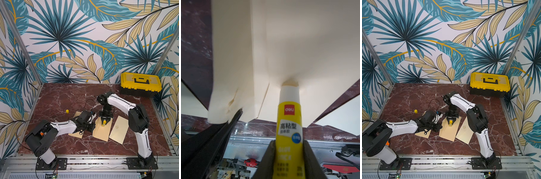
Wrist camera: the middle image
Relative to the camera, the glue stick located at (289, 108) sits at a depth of 3.8 inches.
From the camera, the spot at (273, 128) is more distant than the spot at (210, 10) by 6.7 inches.
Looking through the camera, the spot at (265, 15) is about 2.8 inches away.
